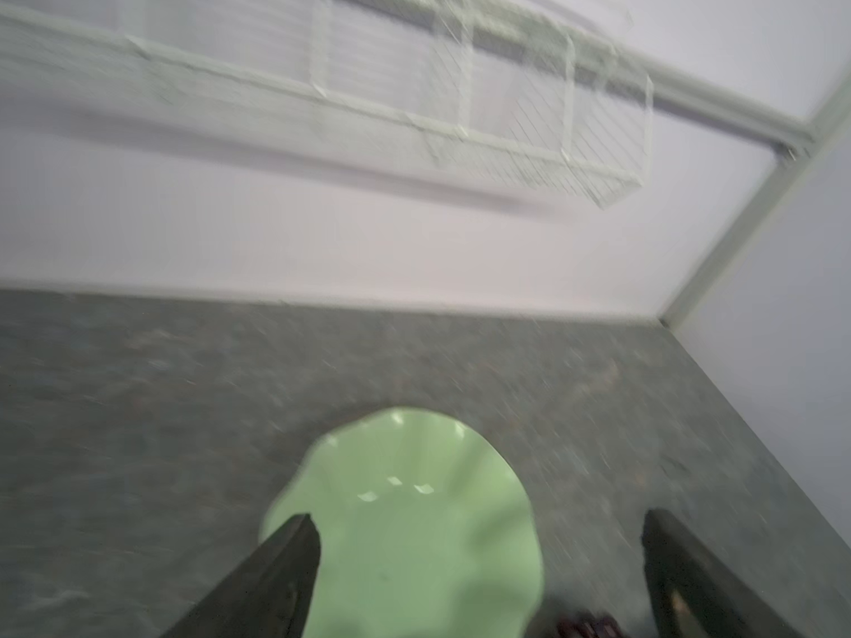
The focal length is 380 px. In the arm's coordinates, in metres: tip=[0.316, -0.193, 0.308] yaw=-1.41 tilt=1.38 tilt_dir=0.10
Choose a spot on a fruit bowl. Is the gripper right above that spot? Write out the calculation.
Fruit bowl: pixel (417, 543)
Going straight down, the gripper lands: below the image
Offset right in the image ≈ 0.043 m
Offset up in the image ≈ 0.121 m
Image right, in the arm's axes = (cos(yaw), sin(yaw)) = (cos(-1.41), sin(-1.41)) = (0.160, -0.987)
Image up, in the arm's axes = (-sin(yaw), cos(yaw)) = (0.987, 0.160)
Move = offset right × image right + offset up × image up = 0.043 × (0.160, -0.987) + 0.121 × (0.987, 0.160) = (0.126, -0.023) m
Goal = tip + move = (0.316, -0.193) + (0.126, -0.023) = (0.442, -0.216) m
Distance to move = √(0.126² + (-0.023)²) = 0.128 m
Lined up (within 0.02 m)? 0.128 ≥ 0.02, so no
